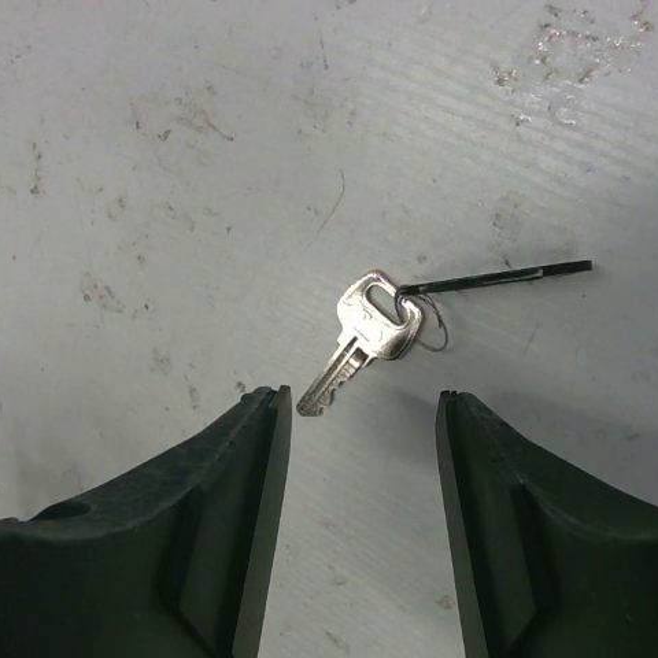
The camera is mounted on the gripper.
What's the distance from the claw tips to the small silver key at (x=376, y=339), in inches? -> 1.2
